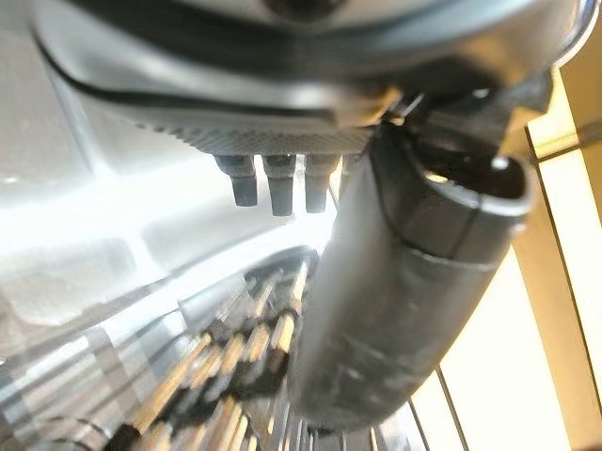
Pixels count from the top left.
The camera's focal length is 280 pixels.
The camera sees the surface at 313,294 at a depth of 3.2 inches.
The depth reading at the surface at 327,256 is 2.9 inches.
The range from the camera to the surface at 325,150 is 3.2 inches.
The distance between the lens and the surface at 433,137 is 2.1 inches.
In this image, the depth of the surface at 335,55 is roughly 1.7 inches.
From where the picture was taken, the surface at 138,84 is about 1.9 inches away.
